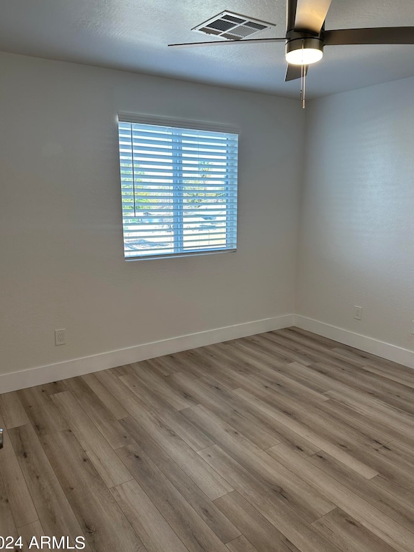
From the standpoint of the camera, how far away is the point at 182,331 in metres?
3.98

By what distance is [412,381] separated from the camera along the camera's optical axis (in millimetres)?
3353

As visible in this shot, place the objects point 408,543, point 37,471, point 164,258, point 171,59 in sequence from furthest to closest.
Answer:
point 164,258 → point 171,59 → point 37,471 → point 408,543

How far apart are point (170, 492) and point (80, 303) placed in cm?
175

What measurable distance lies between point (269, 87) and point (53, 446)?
340 centimetres

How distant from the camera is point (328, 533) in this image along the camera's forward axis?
1854mm

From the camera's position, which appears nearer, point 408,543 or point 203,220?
point 408,543

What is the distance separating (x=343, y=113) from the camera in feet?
13.0

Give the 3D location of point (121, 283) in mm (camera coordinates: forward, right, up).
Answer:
(3535, -733, -63)

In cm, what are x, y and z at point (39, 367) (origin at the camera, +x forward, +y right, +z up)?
(324, -132, -72)

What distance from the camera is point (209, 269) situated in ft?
13.3

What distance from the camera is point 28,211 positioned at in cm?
303

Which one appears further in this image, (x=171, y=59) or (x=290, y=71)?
(x=171, y=59)

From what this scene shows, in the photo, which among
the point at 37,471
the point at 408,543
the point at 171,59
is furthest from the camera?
the point at 171,59

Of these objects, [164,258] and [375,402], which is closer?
[375,402]

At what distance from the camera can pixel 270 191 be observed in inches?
170

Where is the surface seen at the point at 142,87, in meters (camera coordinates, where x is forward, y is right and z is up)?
(3.38, -0.54, 1.56)

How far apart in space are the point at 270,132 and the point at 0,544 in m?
3.90

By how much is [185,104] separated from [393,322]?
8.95 ft

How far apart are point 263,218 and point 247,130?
901mm

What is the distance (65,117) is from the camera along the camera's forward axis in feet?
10.1

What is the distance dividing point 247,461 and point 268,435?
0.30 m

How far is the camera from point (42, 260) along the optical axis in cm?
313
